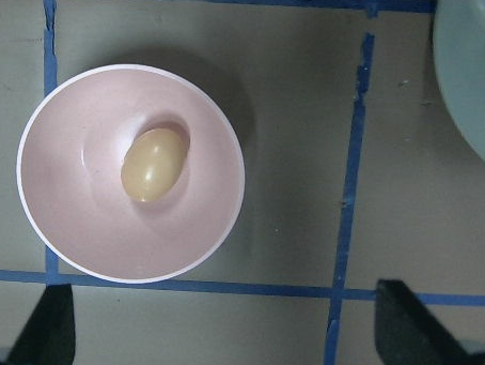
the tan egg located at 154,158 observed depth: 36 centimetres
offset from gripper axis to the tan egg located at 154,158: Left: 3 centimetres, up: 0 centimetres
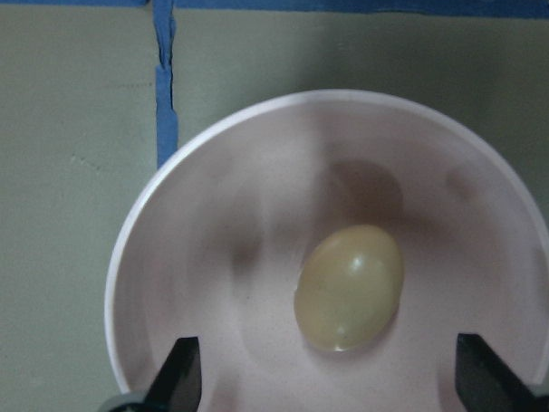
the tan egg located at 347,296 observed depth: 17 centimetres
